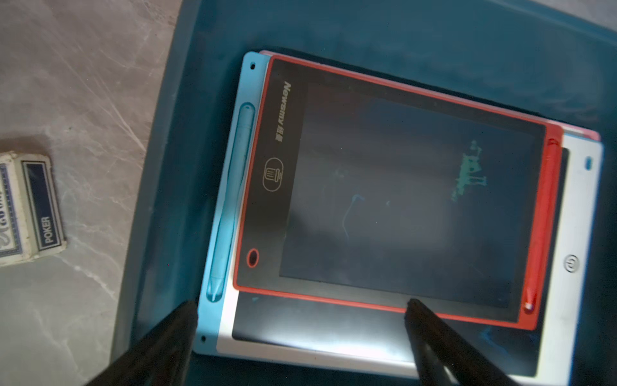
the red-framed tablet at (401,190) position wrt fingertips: 2.8in to the right; 0.7in up; 2.9in forward
